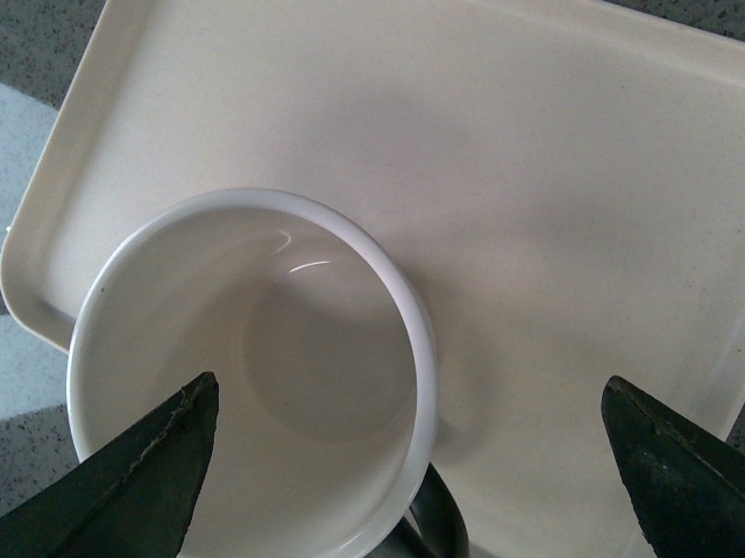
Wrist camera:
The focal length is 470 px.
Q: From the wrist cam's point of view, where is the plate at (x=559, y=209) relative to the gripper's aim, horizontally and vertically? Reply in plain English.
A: Just 0.065 meters to the right and 0.005 meters up.
